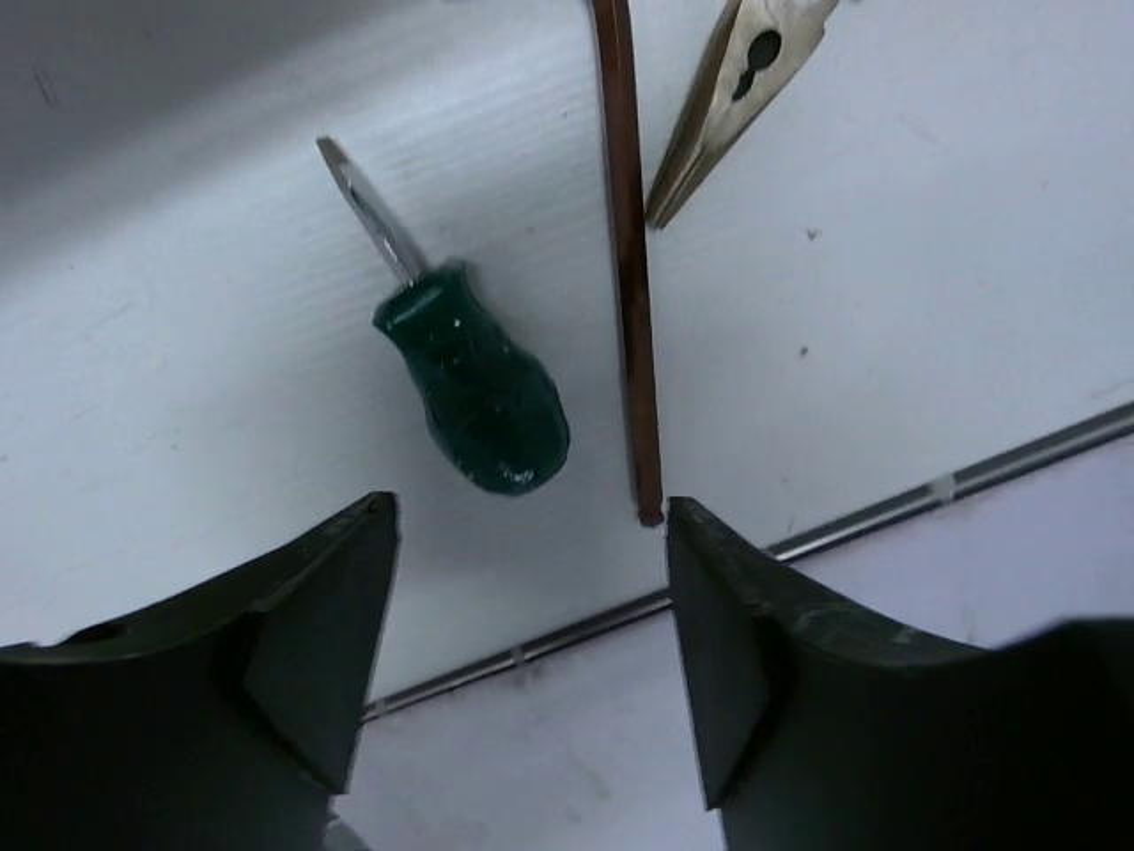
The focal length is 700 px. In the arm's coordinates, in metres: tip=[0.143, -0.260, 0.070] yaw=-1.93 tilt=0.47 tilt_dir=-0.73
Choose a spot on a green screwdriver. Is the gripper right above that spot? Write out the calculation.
Green screwdriver: at (475, 396)
Spot straight below the gripper: (512, 451)
Offset right in the picture ≈ -0.008 m
Offset up in the picture ≈ 0.014 m
Picture right, in the arm's axes = (cos(yaw), sin(yaw)) = (cos(-1.93), sin(-1.93)) = (-0.352, -0.936)
Picture up, in the arm's axes = (-sin(yaw), cos(yaw)) = (0.936, -0.352)
Move = offset right * picture right + offset up * picture up = -0.008 * (-0.352, -0.936) + 0.014 * (0.936, -0.352) = (0.016, 0.003) m
New position = tip + move = (0.143, -0.260) + (0.016, 0.003) = (0.159, -0.257) m
Length of the move = sqrt(0.016^2 + 0.003^2) = 0.016 m
Lined up (within 0.02 m)? 0.016 < 0.02, so yes
